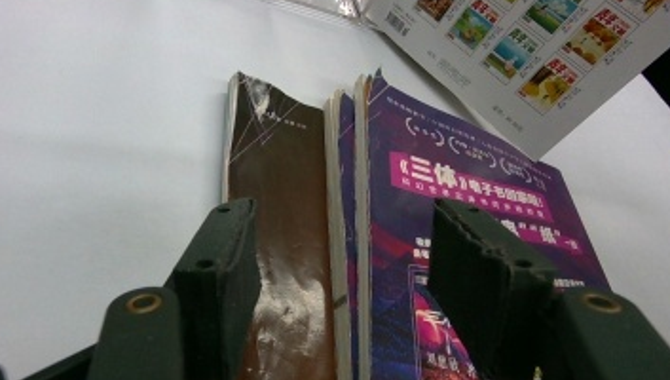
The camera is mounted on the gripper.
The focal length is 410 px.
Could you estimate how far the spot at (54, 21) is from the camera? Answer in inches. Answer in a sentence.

The estimated depth of the spot at (54, 21) from the camera is 8.0 inches.

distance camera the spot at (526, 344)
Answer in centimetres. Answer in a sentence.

The estimated depth of the spot at (526, 344) from the camera is 7.6 centimetres.

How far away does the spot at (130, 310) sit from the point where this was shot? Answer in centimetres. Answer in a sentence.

The estimated depth of the spot at (130, 310) from the camera is 6.3 centimetres.

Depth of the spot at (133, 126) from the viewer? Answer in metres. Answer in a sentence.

The distance between the lens and the spot at (133, 126) is 0.191 metres.

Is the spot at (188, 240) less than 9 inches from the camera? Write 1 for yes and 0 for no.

1

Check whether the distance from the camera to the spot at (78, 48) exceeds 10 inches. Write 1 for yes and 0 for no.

0

